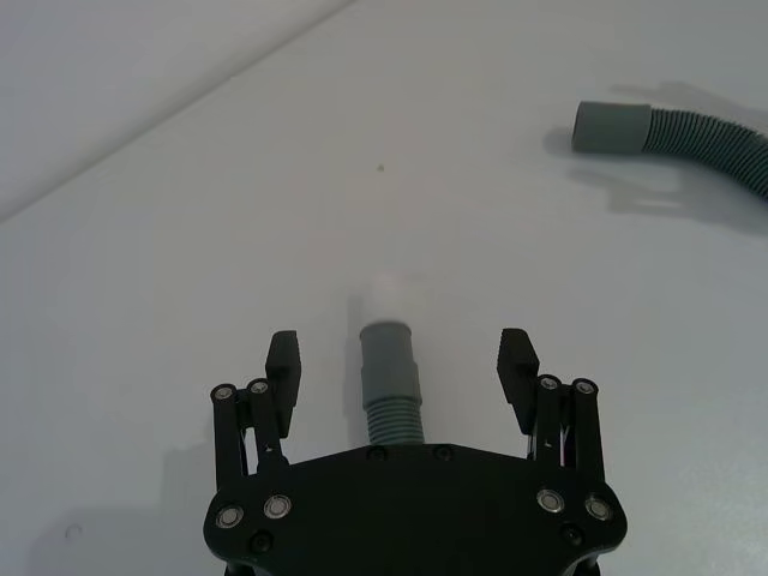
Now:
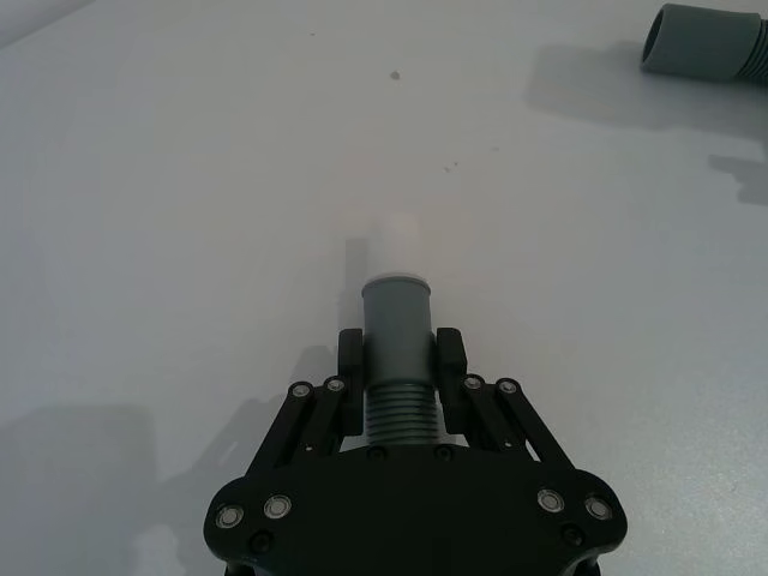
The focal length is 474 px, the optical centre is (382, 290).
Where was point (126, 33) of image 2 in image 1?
[171, 148]
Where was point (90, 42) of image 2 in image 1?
[144, 158]
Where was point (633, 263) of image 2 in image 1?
[570, 301]
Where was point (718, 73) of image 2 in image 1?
[629, 149]
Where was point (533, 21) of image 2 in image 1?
[488, 114]
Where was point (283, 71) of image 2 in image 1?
[293, 169]
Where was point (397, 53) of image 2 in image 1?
[381, 148]
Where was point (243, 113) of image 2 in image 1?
[263, 204]
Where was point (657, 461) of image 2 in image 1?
hidden
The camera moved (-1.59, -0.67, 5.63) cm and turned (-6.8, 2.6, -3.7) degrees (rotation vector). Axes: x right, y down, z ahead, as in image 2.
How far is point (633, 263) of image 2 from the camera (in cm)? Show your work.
Match in image 1: (570, 301)
Lens distortion: small
Without the rotation = (570, 301) rotated by (6.8, -2.6, 3.7) degrees = (547, 256)
Parallax in x = 547 - 633 = -86 px
Pixels from centre = 547 - 382 = 165 px
Depth = (focal length * move right - pixels from centre * move ahead) / parallax = (474 * (-1.59) - 165 * 5.63) / (-86) = (-753.66 - 928.95) / (-86) = -1682.61 / (-86) = 19.6 cm
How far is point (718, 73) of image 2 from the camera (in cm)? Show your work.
Match in image 1: (629, 149)
Lens distortion: small
Without the rotation = (629, 149) rotated by (6.8, -2.6, 3.7) degrees = (622, 106)
Parallax in x = 622 - 718 = -96 px
Pixels from centre = 622 - 382 = 240 px
Depth = (focal length * move right - pixels from centre * move ahead) / parallax = (474 * (-1.59) - 240 * 5.63) / (-96) = (-753.66 - 1351.2) / (-96) = -2104.86 / (-96) = 21.9 cm
